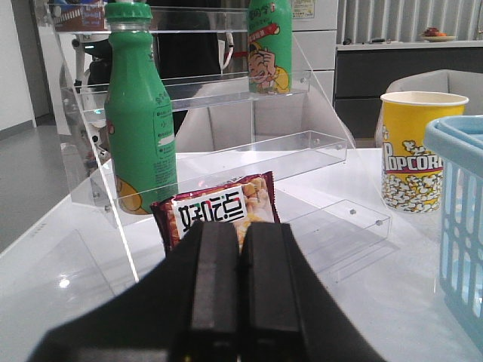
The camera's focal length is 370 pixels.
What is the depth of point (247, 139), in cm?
109.0
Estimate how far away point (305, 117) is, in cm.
106.6
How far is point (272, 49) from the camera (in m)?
0.524
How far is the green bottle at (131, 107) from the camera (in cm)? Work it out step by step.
Real size ≈ 6.3 cm
Edges: (105, 110), (170, 104)
Apparent size = sqrt((170 - 105)^2 + (110 - 104)^2) = 65 px
Depth = focal length * real size / apparent size = 370 * 6.3 / 65 = 35.9 cm
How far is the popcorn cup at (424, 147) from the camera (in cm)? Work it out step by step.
Real size ≈ 19.4 cm
Edges: (424, 91), (424, 212)
Apparent size = 212 - 91 = 121 px
Depth = focal length * real size / apparent size = 370 * 19.4 / 121 = 59.3 cm
